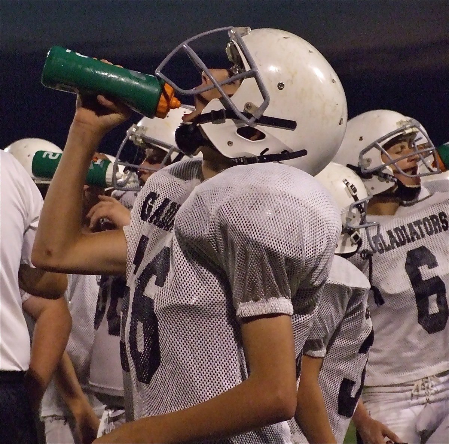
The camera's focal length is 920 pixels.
the orange bottle nozzle at (x=166, y=101) camera depth: 1.48 m
distance camera to the white football helmet at (x=267, y=100): 1.50 m
the white mesh jersey at (x=109, y=327) distance from lens: 2.27 m
range the orange bottle nozzle at (x=166, y=101) to the surface at (x=246, y=115): 0.14 m
